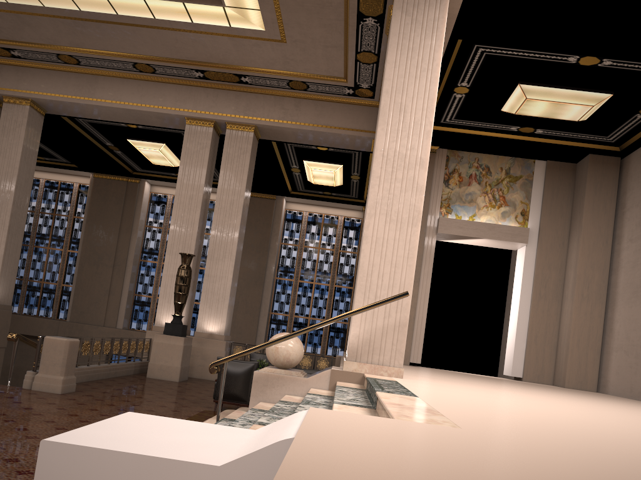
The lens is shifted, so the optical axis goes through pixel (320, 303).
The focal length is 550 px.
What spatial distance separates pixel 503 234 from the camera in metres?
13.2

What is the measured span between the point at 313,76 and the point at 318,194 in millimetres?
7476

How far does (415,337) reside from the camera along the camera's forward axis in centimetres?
1324

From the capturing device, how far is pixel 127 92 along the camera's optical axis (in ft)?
45.1

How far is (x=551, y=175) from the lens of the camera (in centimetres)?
1334

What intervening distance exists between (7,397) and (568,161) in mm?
12631

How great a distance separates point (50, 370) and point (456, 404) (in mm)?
6397

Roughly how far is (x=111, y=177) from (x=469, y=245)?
13689 millimetres

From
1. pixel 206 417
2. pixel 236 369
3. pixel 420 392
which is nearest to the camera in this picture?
pixel 420 392

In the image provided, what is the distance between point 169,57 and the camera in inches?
504

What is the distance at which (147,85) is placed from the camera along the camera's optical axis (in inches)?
541

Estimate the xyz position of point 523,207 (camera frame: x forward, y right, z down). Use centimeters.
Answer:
(1338, 491, -233)

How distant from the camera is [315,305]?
20733mm

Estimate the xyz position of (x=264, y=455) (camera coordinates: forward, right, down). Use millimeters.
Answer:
(1977, -201, 546)

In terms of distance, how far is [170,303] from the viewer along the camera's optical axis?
13510 mm

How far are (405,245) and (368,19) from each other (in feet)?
18.1

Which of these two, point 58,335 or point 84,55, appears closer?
point 84,55

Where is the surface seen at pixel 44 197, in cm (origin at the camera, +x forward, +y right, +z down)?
(2147, -1076, -411)

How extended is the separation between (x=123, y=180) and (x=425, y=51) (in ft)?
53.3

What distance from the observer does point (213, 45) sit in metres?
12.0

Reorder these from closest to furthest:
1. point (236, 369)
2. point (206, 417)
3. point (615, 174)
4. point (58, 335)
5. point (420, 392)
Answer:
point (420, 392), point (206, 417), point (236, 369), point (615, 174), point (58, 335)

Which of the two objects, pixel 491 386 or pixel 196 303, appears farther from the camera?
pixel 196 303
